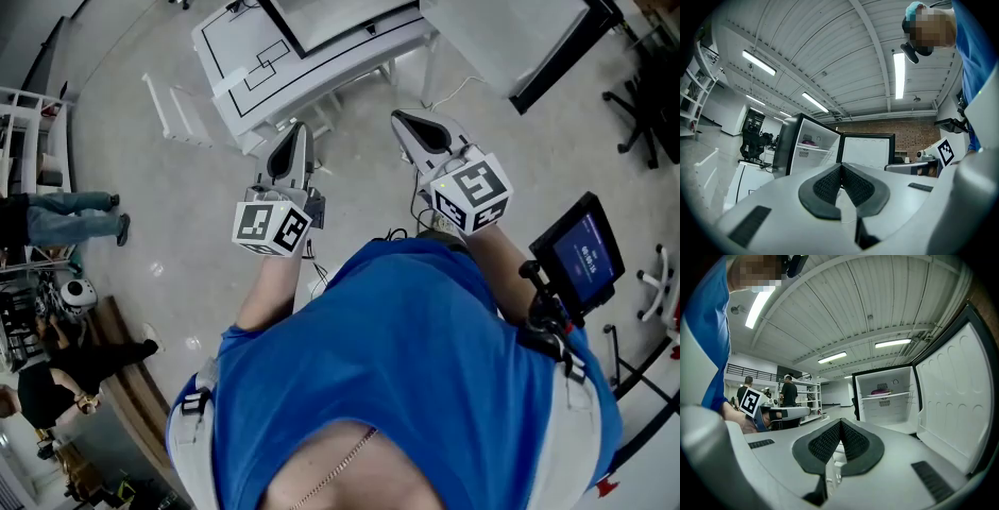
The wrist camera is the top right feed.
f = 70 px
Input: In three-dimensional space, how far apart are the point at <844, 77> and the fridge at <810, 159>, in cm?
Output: About 205.3 cm.
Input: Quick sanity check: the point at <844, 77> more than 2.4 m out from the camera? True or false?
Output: False.
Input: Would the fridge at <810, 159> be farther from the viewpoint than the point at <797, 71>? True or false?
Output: False.
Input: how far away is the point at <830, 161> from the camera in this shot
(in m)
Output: About 0.622 m.
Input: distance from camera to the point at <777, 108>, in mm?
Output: About 4006 mm.
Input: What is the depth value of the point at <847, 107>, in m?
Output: About 3.251 m.
